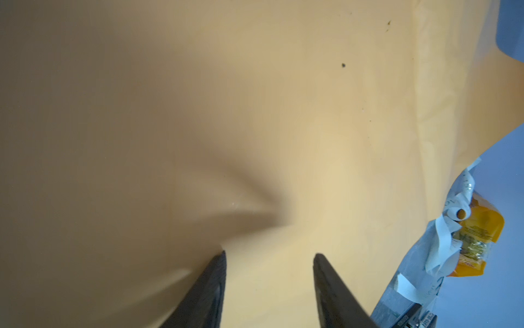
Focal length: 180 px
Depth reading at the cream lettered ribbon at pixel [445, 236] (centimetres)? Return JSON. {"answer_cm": 33.8}
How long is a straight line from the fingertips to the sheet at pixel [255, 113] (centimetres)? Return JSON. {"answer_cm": 7.2}
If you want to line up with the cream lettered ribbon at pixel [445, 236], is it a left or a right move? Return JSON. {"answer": "right"}
